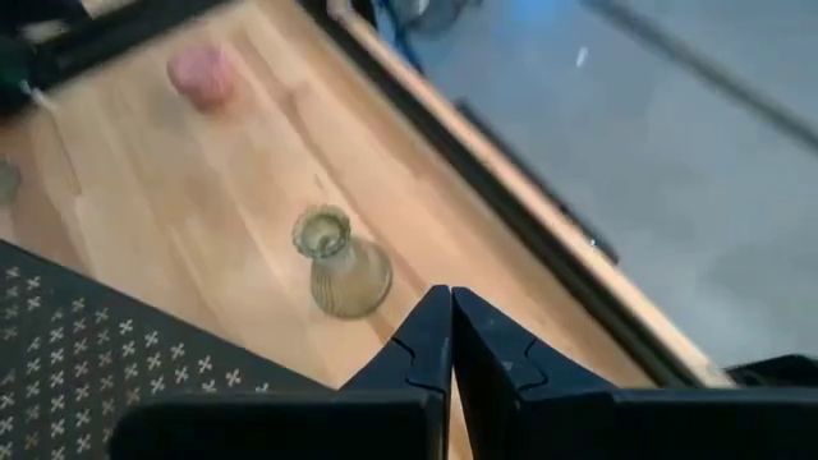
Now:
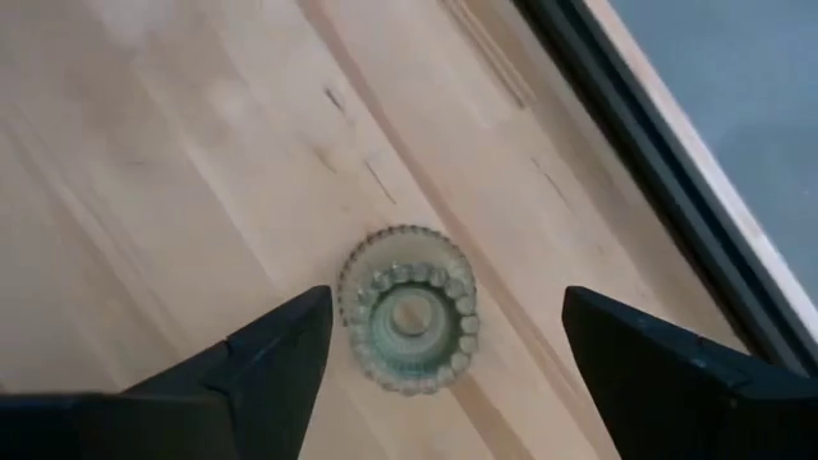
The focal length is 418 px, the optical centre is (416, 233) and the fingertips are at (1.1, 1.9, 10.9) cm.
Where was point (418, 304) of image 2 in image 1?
[328, 228]
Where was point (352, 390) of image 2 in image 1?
[305, 315]
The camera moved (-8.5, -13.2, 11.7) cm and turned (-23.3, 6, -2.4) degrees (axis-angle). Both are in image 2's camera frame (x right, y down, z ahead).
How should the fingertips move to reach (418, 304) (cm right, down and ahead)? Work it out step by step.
In image 1: (328, 228)
Lens distortion: small
Without the rotation = (328, 228) rotated by (23.3, -6, 2.4) degrees = (274, 38)
Shift in y = 38 - 304 = -266 px
Pixels from centre = 38 - 233 = -195 px
Depth = (focal length * move down - pixels from centre * move ahead) / shift = (418 * (-13.2) - (-195) * 11.7) / (-266) = (-5517.6 - (-2281.5)) / (-266) = -3236.1 / (-266) = 12.2 cm
Right of the camera = (x - centre x) * depth / focal length = (418 - 416) * 12.2 / 418 = 0.1 cm
Down from the camera = (y - centre y) * depth / focal length = (304 - 233) * 12.2 / 418 = 2.1 cm
From the fingertips = (right, down, depth) - fingertips = (0.1, 2.1, 12.2) - (1.1, 1.9, 10.9) = (-1.0, 0.2, 1.3) cm
Between the fingers? maybe
